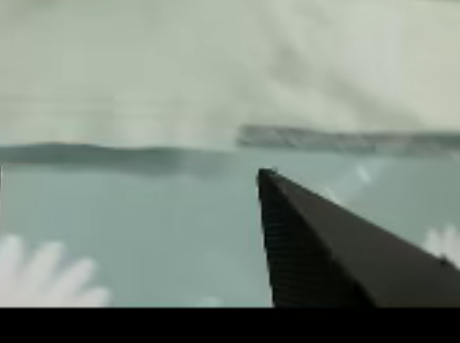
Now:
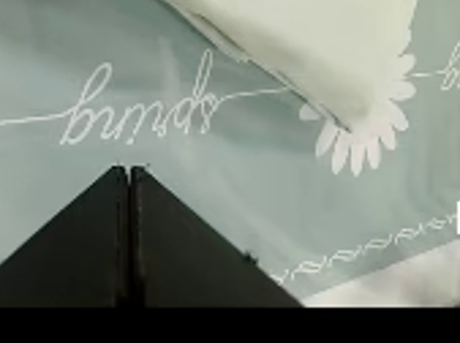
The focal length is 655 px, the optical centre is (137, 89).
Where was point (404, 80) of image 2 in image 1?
out of view
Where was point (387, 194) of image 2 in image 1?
out of view
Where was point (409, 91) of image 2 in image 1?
out of view
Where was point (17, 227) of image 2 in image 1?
out of view
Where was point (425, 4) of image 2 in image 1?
out of view
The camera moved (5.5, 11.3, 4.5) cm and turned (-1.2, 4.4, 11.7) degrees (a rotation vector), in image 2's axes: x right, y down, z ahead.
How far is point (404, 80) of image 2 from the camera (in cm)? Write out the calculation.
In image 1: out of view, so can't triangulate
Depth by eye ≈ 45.4 cm
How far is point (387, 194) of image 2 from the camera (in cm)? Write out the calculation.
In image 1: out of view, so can't triangulate
Depth by eye ≈ 45.2 cm
